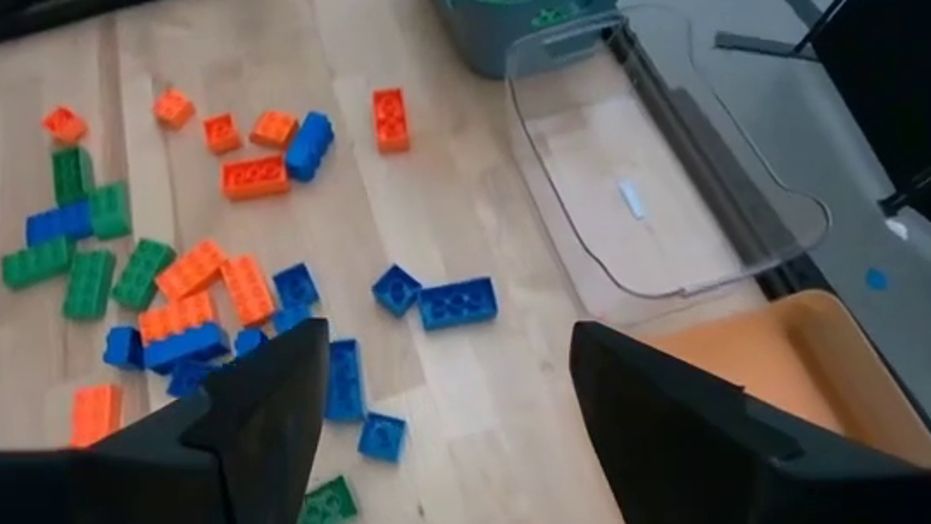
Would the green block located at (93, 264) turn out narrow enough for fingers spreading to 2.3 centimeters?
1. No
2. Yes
1

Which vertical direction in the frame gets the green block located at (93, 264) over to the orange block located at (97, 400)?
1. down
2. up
1

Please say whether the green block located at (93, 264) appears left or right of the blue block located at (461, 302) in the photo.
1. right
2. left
2

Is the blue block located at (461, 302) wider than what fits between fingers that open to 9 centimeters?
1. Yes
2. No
2

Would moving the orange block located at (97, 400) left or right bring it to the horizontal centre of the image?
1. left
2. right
2

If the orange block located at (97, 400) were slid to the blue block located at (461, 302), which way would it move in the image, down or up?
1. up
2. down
1

